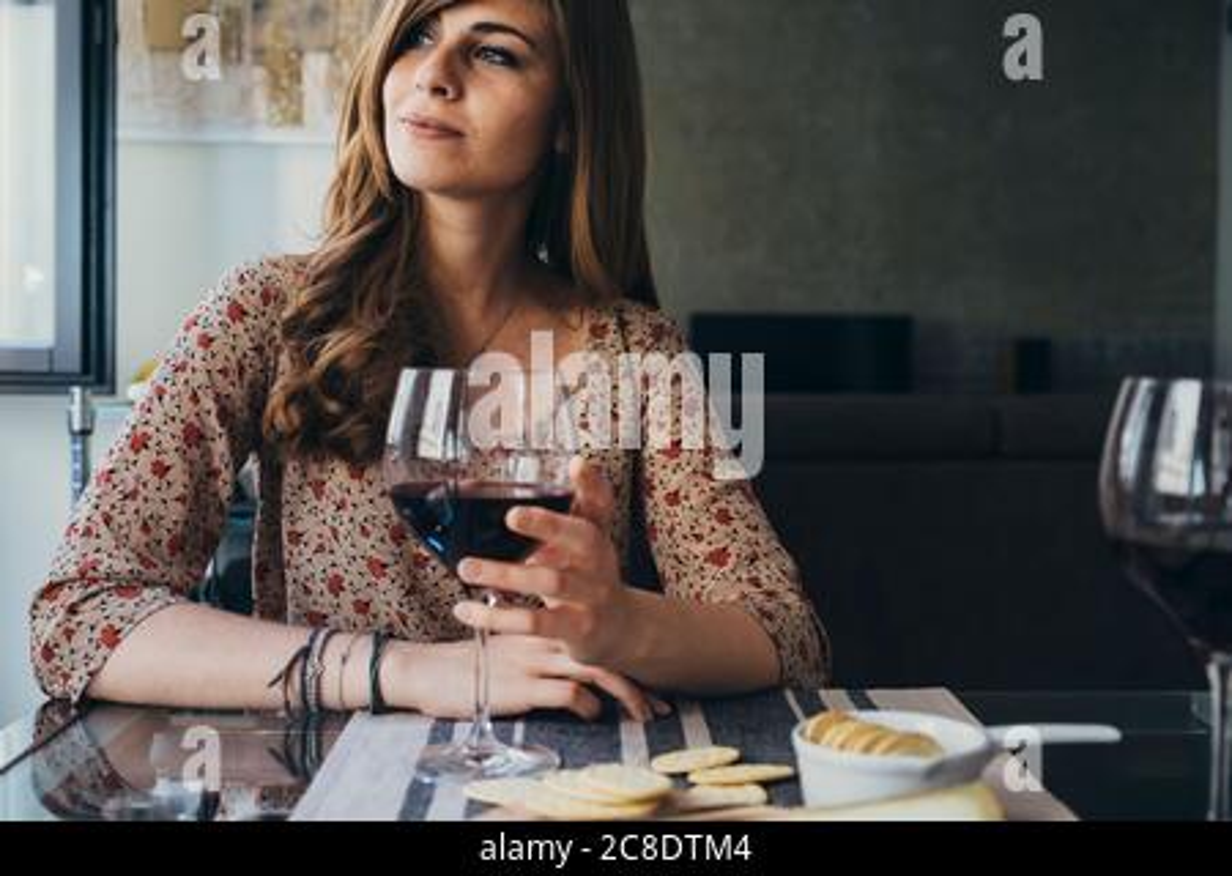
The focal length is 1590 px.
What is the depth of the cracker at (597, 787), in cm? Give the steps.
Edge pixels: (543, 782), (652, 782)
True size ≈ 5.1 cm
Size in the image = 652 - 543 = 109 px
Depth = focal length × true size / size in the image = 1590 × 5.1 / 109 = 74.4 cm
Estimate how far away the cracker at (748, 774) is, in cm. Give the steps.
Edge pixels: (689, 774), (795, 774)
True size ≈ 5.3 cm
Size in the image = 795 - 689 = 106 px
Depth = focal length × true size / size in the image = 1590 × 5.3 / 106 = 79.5 cm
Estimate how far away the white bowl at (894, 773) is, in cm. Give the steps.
Edge pixels: (796, 766), (992, 740)
True size ≈ 8.9 cm
Size in the image = √((992 - 796)² + (766 - 740)²) = 198 px
Depth = focal length × true size / size in the image = 1590 × 8.9 / 198 = 71.5 cm
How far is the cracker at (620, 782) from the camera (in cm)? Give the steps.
Edge pixels: (581, 778), (672, 788)
True size ≈ 4.2 cm
Size in the image = √((672 - 581)² + (788 - 778)²) = 92 px
Depth = focal length × true size / size in the image = 1590 × 4.2 / 92 = 72.6 cm
